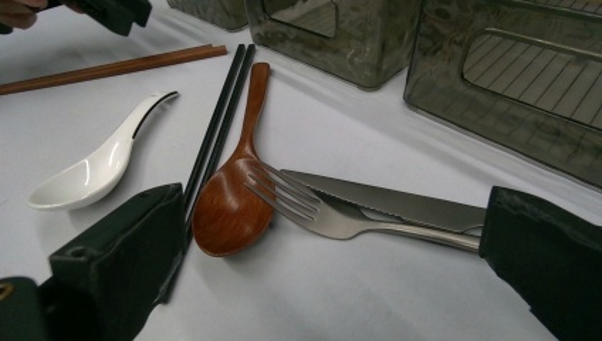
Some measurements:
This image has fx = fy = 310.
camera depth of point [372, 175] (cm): 17.8
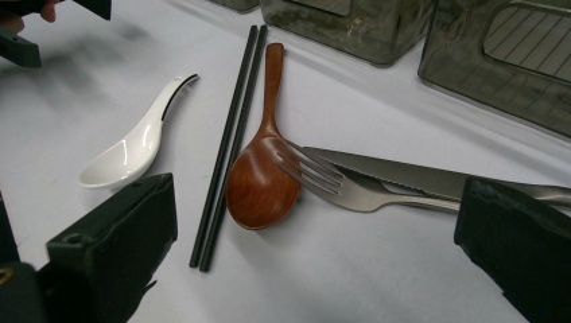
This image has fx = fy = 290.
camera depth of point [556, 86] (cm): 15.0
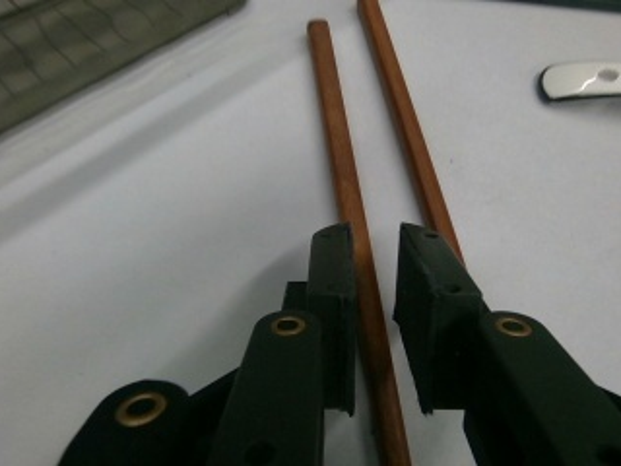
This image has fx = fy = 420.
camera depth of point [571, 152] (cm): 13.8
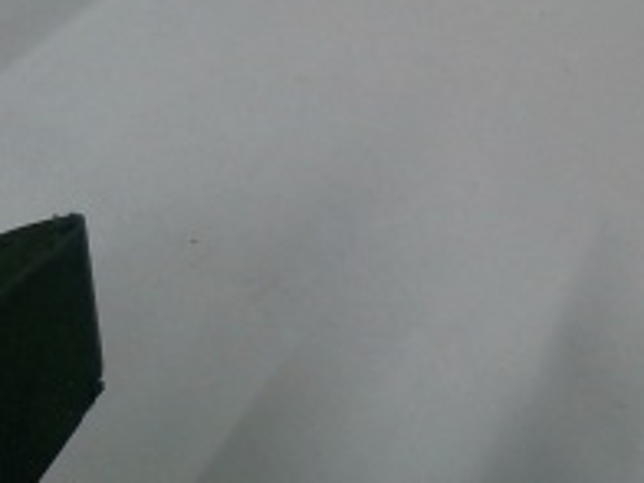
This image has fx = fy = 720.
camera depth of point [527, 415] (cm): 13.2
